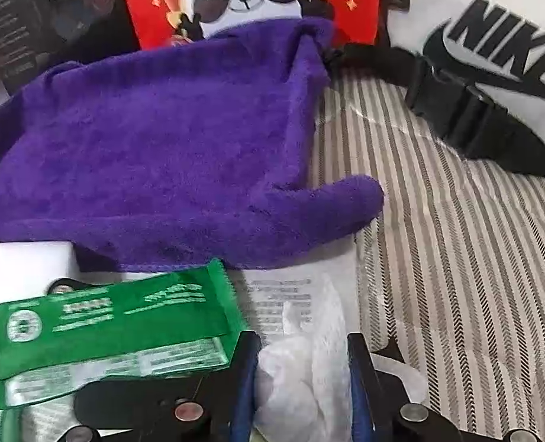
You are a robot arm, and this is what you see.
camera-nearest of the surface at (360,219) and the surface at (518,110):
surface at (360,219)
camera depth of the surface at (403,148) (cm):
22.7
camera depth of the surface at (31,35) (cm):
29.9
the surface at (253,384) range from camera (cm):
10.0
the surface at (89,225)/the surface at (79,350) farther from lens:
surface at (89,225)
